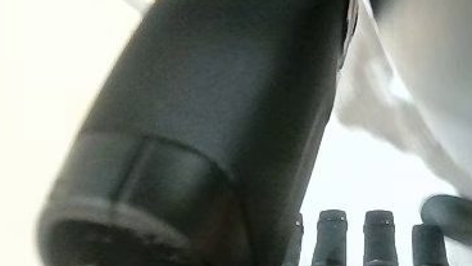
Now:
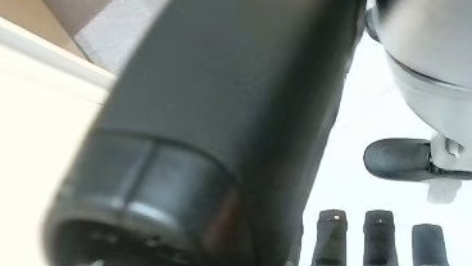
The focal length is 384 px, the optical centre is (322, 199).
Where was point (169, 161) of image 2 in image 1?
moved
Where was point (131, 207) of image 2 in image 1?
moved
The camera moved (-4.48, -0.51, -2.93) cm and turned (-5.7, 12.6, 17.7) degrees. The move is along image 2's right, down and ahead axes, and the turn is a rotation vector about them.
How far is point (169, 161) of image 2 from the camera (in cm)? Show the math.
Match in image 1: it moved, so can't triangulate
Estimated depth ≈ 5.0 cm
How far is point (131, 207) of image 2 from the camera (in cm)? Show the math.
Match in image 1: it moved, so can't triangulate
Estimated depth ≈ 4.8 cm
